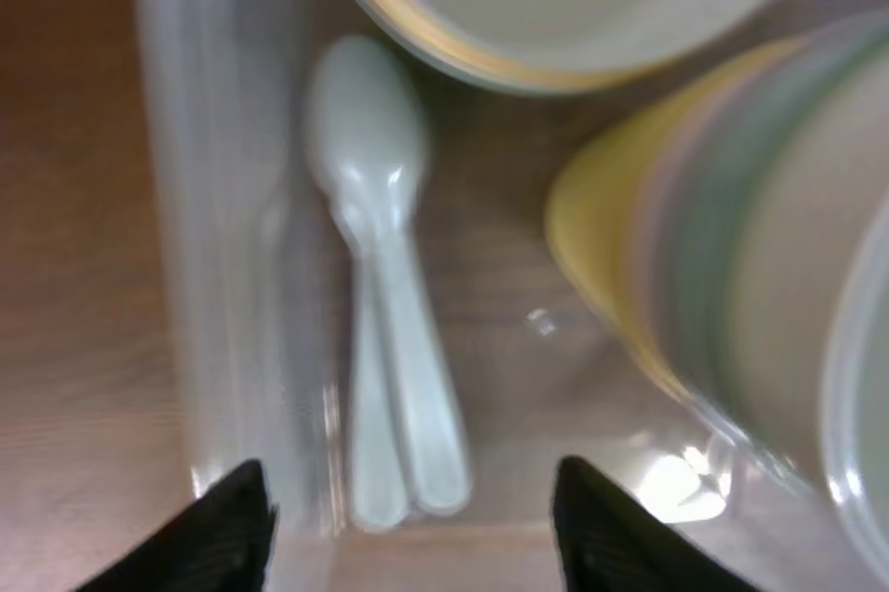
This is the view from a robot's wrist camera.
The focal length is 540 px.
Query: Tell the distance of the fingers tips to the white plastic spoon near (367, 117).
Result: 12.7 cm
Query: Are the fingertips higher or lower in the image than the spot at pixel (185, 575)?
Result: higher
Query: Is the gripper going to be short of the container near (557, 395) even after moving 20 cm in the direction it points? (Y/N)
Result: N
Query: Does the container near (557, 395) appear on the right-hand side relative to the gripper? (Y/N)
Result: Y
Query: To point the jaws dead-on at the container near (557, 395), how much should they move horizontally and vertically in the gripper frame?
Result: right by 5.3 cm, down by 5.1 cm
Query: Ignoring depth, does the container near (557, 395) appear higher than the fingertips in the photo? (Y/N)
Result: Y
